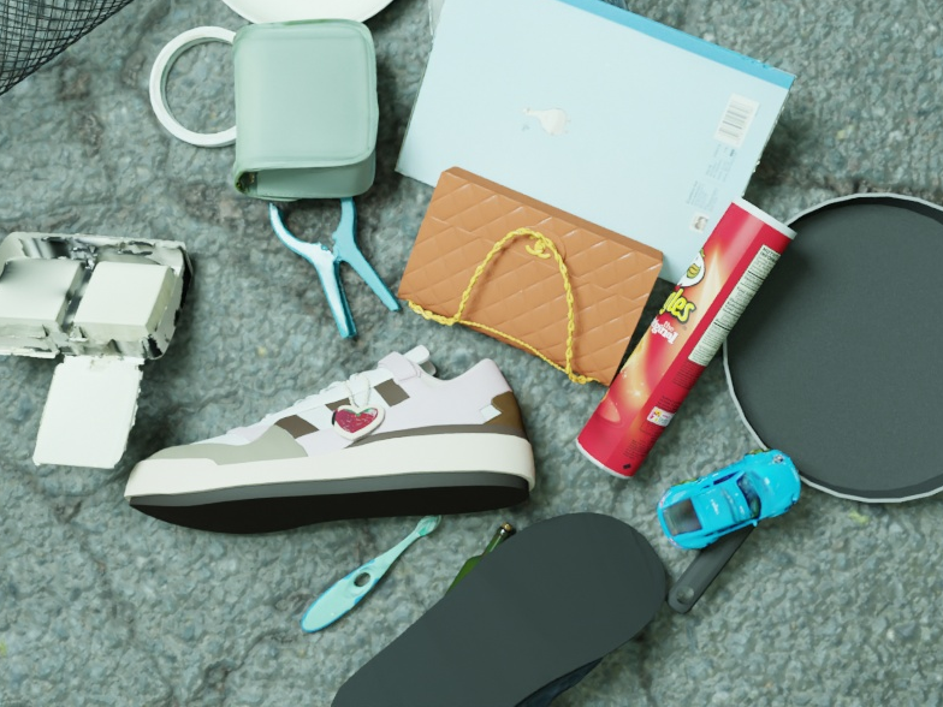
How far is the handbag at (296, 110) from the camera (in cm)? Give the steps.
Edges: (305, 21), (305, 199)
Actual size across the line of sight ~ 13.2 cm
Size in the image = 199 - 21 = 178 px
Focal length ~ 1100 px
Depth = focal length * actual size / size in the image = 1100 * 13.2 / 178 = 81.6 cm
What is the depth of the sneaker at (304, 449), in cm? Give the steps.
Edges: (125, 485), (530, 444)
Actual size across the line of sight ~ 29.7 cm
Size in the image = sqrt((530 - 125)**2 + (485 - 444)**2) = 407 px
Depth = focal length * actual size / size in the image = 1100 * 29.7 / 407 = 80.3 cm
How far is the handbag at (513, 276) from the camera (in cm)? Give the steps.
Edges: (416, 235), (637, 326)
Actual size across the line of sight ~ 17.6 cm
Size in the image = sqrt((637 - 416)**2 + (326 - 235)**2) = 239 px
Depth = focal length * actual size / size in the image = 1100 * 17.6 / 239 = 81.0 cm
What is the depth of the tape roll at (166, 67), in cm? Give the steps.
Edges: (198, 27), (198, 147)
Actual size across the line of sight ~ 9.4 cm
Size in the image = 147 - 27 = 120 px
Depth = focal length * actual size / size in the image = 1100 * 9.4 / 120 = 86.2 cm
